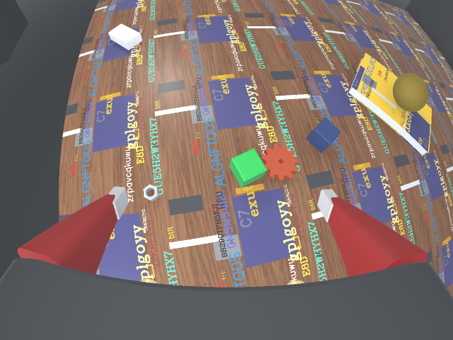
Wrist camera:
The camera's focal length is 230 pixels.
[request] Fingertips to the gear, what's the distance? Measure in mm.
[reply] roughly 167mm
[request] What is the lateral distance, with direction, from the gripper tips to the nut? Measure in mm.
[reply] left: 87mm
[request] What is the lateral distance, with direction, from the gripper tips to the block at (323, 134)? Measure in mm.
[reply] right: 122mm
[request] Am I, at my fingertips, closer than 590mm to the block at (125, 36)? Write 1 for yes and 0 for no.
[reply] 1
[request] How far do I need to slide sideways to line up with the block at (248, 167)? Measure in mm.
[reply] right: 25mm
[request] fingertips to the spot at pixel (198, 135), forward component along the gripper's axis only? Measure in mm.
[reply] roughly 175mm
